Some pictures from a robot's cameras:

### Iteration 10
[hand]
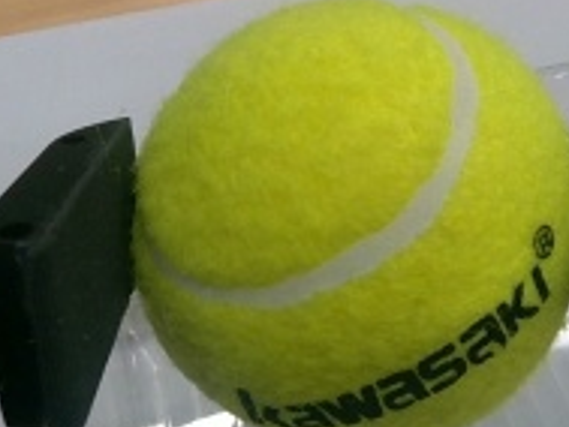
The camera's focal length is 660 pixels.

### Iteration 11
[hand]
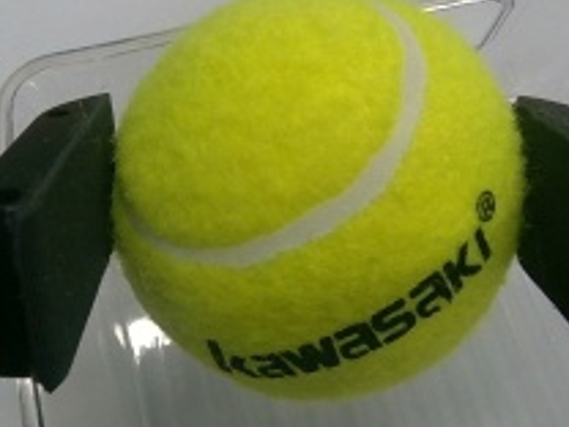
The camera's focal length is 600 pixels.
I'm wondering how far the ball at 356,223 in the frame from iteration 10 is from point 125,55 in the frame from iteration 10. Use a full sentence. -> Going straight from point 125,55 in the frame from iteration 10 to the ball at 356,223 in the frame from iteration 10 covers 23.6 centimeters.
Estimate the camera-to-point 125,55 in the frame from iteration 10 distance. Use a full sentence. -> The camera is separated from point 125,55 in the frame from iteration 10 by 27.8 centimeters.
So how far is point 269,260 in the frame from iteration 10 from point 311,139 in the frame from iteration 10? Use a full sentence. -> The estimated distance from point 311,139 in the frame from iteration 10 to point 269,260 in the frame from iteration 10 is 1.3 centimeters.
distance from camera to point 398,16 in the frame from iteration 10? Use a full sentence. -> From the lens, point 398,16 in the frame from iteration 10 is about 7.4 centimeters away.
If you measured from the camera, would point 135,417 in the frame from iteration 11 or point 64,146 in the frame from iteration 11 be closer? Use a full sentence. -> Between point 64,146 in the frame from iteration 11 and point 135,417 in the frame from iteration 11, the nearer to the camera turns out to be point 64,146 in the frame from iteration 11.
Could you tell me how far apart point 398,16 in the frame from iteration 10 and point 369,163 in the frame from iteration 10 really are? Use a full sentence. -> In the real scene, point 398,16 in the frame from iteration 10 and point 369,163 in the frame from iteration 10 are separated by 2.1 centimeters, point to point.
